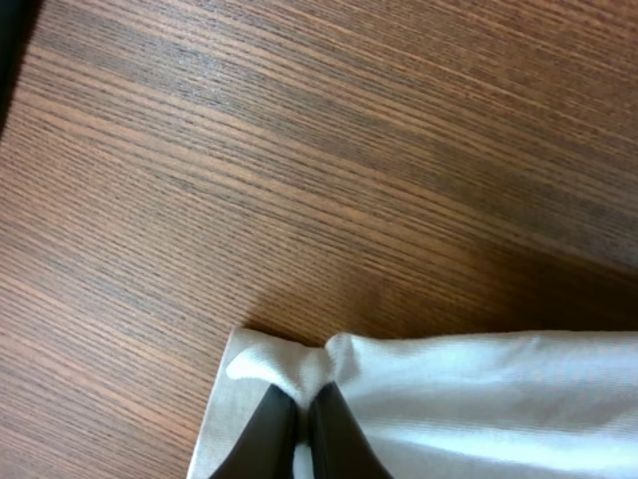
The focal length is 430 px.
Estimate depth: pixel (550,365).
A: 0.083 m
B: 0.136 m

B: 0.136 m

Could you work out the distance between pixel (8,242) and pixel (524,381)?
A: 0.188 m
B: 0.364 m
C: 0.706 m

A: 0.188 m

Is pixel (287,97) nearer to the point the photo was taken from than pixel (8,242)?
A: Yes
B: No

A: Yes

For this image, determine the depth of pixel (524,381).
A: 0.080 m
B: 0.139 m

B: 0.139 m

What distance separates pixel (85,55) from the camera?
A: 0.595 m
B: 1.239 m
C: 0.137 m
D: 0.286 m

C: 0.137 m

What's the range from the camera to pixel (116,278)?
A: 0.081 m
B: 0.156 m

B: 0.156 m

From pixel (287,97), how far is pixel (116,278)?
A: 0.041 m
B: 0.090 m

B: 0.090 m

